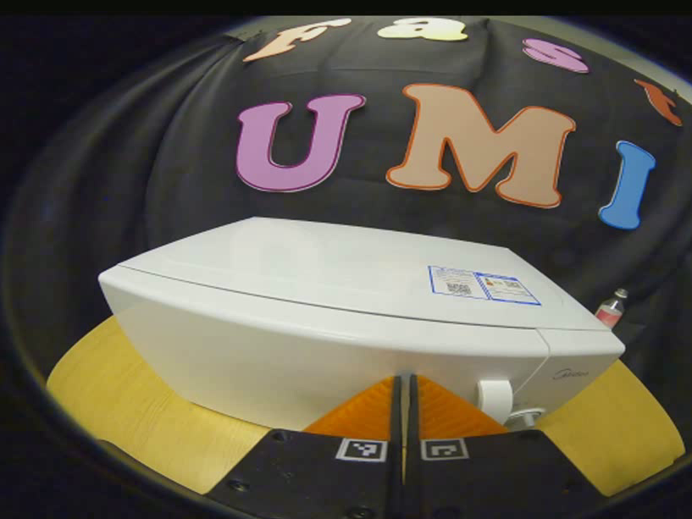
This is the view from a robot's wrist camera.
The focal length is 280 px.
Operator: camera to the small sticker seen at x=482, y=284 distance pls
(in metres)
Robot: about 0.196 meters
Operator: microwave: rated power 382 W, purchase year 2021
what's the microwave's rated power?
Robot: 382 W
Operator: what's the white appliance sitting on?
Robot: It's sitting on a yellow wood-look round table.
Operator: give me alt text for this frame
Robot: Wrist-camera view of a gripper facing a white microwave, with "Fast UMI" in colourful letters on a dark backdrop.
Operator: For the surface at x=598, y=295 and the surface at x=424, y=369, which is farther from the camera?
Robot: the surface at x=598, y=295
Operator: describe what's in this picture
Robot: A gripper with orange fingers is in front of a white Midea microwave on a table, with colourful letters on a black curtain behind it.
